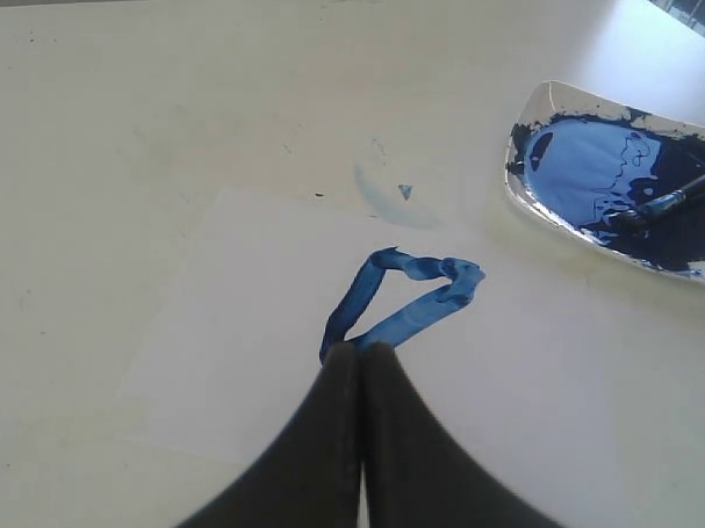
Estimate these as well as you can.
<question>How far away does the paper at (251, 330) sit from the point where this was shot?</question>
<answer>approximately 37.6 cm</answer>
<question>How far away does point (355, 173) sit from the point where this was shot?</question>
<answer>approximately 50.0 cm</answer>
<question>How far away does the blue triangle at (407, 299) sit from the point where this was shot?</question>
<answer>approximately 40.7 cm</answer>
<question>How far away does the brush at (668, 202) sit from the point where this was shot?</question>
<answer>approximately 49.4 cm</answer>
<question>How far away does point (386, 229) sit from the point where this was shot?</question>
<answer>approximately 45.5 cm</answer>
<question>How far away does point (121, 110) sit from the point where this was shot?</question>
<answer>approximately 51.5 cm</answer>
